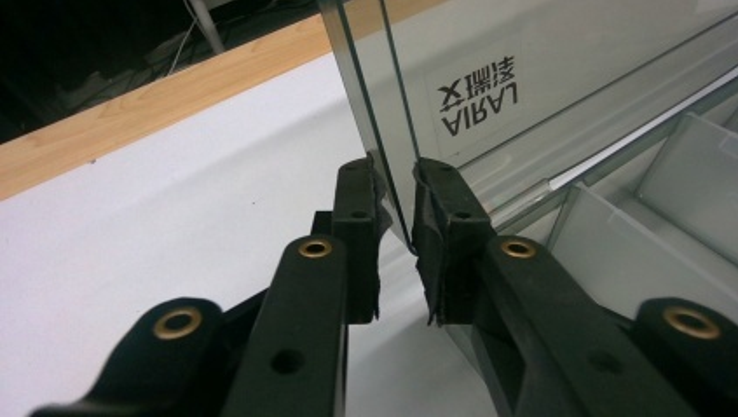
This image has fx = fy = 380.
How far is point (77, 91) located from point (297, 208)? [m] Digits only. 1.911
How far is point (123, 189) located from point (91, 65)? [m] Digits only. 1.795
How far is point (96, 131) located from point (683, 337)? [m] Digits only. 0.321
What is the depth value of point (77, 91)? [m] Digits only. 1.580
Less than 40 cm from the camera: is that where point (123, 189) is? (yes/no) yes
